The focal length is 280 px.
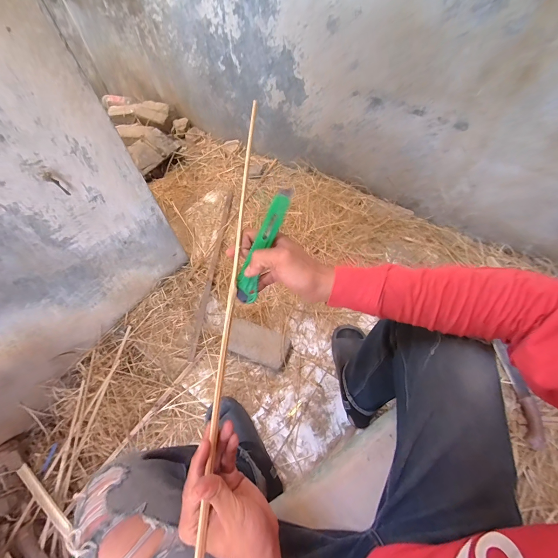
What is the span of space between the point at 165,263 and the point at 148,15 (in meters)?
1.141

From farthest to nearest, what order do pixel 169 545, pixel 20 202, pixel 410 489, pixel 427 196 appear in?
1. pixel 427 196
2. pixel 20 202
3. pixel 410 489
4. pixel 169 545

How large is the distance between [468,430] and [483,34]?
95.3cm

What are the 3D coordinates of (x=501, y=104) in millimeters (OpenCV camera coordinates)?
(630, -492, 790)

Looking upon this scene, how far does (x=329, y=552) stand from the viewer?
0.407m

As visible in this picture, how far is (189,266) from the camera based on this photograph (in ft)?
3.592

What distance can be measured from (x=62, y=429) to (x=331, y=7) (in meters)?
1.514

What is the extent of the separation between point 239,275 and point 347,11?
956mm

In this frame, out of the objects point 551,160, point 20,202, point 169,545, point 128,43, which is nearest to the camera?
point 169,545

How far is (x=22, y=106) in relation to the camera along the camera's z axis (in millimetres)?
513

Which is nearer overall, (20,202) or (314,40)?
(20,202)

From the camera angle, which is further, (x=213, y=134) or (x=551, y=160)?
(x=213, y=134)

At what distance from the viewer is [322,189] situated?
48.57 inches

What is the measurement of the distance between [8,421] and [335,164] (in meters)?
1.437

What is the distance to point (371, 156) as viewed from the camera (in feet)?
3.676

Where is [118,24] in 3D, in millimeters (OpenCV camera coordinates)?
(-783, -1246, 1364)

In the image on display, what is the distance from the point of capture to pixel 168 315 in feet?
3.268

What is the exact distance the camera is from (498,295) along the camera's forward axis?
1.030 ft

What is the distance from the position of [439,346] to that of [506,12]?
34.02 inches

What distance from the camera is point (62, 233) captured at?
675 mm

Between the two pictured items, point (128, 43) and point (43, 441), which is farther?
point (128, 43)

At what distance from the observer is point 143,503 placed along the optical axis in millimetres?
322

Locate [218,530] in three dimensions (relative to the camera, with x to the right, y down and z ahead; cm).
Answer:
(-5.9, 24.2, 26.9)
